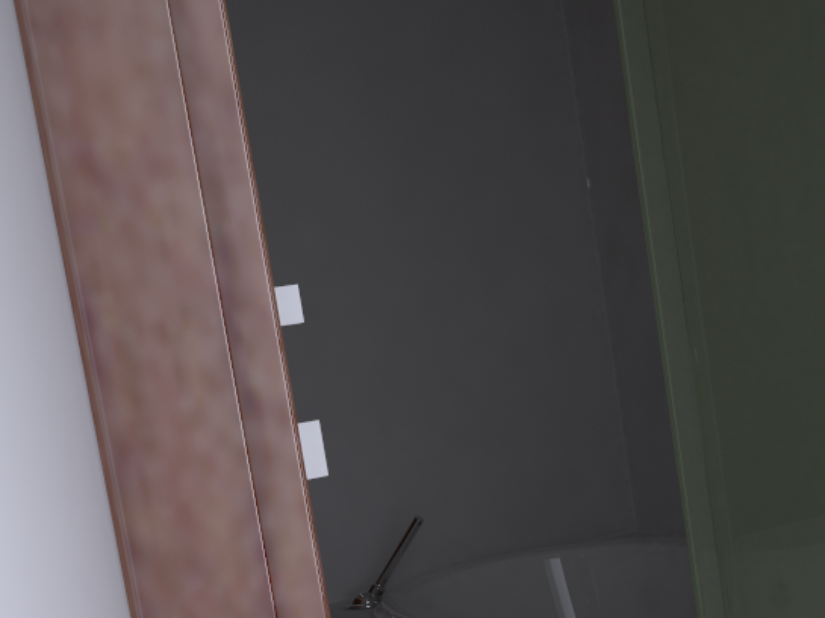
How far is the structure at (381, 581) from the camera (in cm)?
332.7
